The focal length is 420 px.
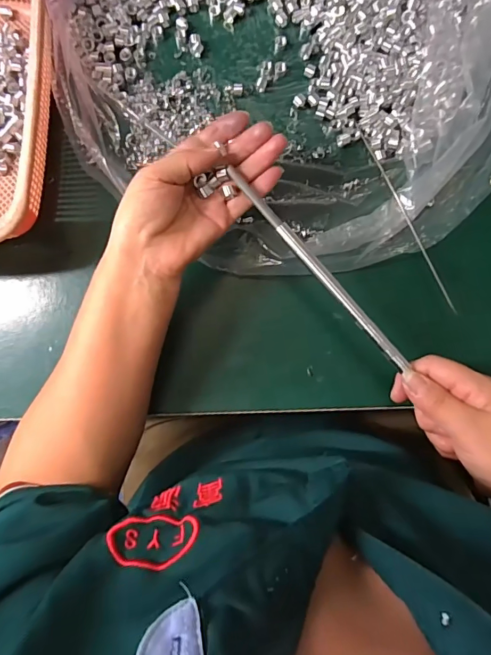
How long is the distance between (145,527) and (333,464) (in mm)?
122

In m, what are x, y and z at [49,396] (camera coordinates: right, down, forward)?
(-0.149, 0.049, 0.325)

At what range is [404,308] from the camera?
39.9cm

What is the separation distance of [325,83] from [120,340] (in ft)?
1.030

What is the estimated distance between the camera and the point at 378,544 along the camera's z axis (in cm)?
22.0

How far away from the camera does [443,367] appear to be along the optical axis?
335mm

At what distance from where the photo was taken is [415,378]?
336 mm

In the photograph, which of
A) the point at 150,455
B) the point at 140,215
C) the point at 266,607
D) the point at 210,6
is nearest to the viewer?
the point at 266,607

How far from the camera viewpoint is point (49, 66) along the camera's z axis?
0.357 m

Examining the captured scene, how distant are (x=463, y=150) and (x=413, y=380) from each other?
22.3 centimetres

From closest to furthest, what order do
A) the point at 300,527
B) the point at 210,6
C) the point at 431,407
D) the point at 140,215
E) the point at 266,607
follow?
the point at 266,607 < the point at 300,527 < the point at 140,215 < the point at 431,407 < the point at 210,6

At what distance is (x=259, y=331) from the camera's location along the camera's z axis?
0.389 metres

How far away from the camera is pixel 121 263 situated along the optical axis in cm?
29.9

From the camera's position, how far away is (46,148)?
372mm

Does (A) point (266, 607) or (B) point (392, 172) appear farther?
(B) point (392, 172)

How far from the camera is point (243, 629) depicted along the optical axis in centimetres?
17.6

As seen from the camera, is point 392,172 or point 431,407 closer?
point 431,407

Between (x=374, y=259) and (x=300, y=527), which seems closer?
(x=300, y=527)

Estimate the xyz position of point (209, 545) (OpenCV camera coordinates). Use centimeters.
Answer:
(-1.9, 10.6, 22.8)

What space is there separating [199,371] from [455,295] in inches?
9.47

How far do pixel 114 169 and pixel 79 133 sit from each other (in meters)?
0.046

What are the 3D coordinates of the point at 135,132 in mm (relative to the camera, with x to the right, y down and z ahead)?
(-107, -192, 381)

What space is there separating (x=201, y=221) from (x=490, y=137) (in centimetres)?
28.1
